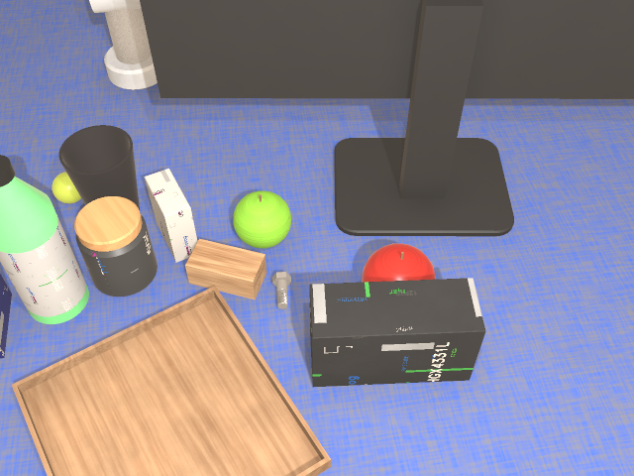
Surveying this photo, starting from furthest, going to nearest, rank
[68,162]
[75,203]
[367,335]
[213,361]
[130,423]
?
[75,203], [68,162], [213,361], [130,423], [367,335]

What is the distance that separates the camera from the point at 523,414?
2.312 ft

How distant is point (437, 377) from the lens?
2.361ft

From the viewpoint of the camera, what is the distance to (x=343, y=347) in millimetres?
666

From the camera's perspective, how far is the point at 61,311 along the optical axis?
762 millimetres

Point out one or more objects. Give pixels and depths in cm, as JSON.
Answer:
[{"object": "tray", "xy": [169, 404], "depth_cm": 70.9}, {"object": "cup", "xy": [99, 157], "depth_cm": 85.3}]

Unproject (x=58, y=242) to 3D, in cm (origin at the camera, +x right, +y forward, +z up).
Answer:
(-26.0, 70.7, -0.4)

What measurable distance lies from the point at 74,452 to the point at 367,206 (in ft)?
1.42

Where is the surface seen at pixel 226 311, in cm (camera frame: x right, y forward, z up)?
(-9.9, 77.0, -8.1)

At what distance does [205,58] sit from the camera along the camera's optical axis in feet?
2.47

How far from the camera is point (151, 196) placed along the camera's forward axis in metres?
0.82

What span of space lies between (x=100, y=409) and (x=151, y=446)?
0.07 m

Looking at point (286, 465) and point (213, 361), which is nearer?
point (286, 465)

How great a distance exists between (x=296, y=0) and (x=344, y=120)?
1.006ft

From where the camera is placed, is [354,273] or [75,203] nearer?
[354,273]

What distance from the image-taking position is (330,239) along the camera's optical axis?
0.85 m

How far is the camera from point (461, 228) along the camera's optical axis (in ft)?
2.79

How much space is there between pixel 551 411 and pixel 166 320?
415 mm
